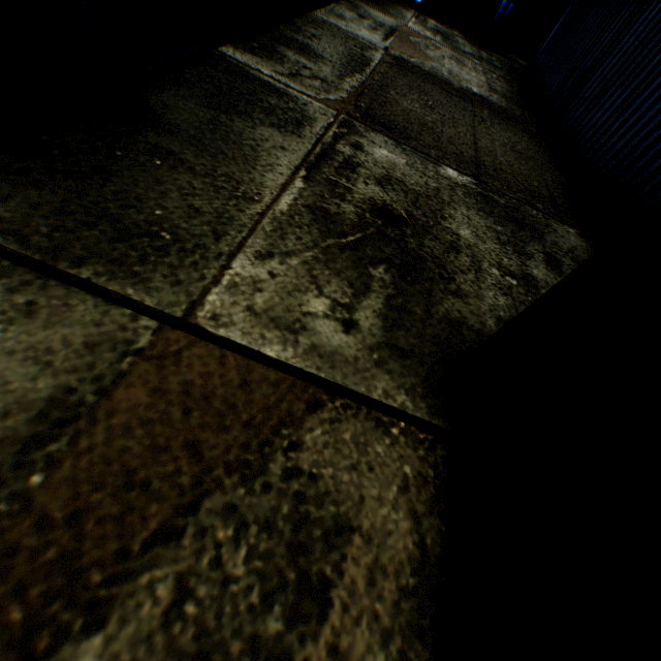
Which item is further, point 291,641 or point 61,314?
point 61,314

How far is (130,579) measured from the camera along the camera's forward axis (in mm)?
1270

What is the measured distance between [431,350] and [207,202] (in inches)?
83.1

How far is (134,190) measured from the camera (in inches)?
97.1

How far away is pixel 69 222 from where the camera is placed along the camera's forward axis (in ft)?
6.95

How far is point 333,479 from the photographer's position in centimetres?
173

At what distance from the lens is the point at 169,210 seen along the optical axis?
2.47m

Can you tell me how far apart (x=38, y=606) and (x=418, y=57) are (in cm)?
1112

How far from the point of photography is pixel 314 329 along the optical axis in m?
2.26

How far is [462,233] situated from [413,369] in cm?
214

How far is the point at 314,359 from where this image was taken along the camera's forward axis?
2.12 meters

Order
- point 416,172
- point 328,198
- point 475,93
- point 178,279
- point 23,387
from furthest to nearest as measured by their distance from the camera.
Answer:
point 475,93 → point 416,172 → point 328,198 → point 178,279 → point 23,387

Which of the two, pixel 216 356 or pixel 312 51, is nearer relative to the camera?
pixel 216 356

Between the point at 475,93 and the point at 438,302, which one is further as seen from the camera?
the point at 475,93

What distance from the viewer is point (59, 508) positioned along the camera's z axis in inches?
52.0

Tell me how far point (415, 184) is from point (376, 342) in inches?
104

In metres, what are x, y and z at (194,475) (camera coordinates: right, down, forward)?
(-0.63, 0.67, 1.54)

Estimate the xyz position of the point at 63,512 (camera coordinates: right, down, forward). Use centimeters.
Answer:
(-106, 73, 132)

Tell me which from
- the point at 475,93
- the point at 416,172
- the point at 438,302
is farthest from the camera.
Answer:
the point at 475,93

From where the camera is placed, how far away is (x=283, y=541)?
1.50 meters

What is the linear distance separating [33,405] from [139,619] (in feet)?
3.29

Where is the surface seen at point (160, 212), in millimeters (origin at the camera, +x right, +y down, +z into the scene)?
(-1246, -867, 2424)

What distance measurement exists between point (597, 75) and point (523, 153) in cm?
270
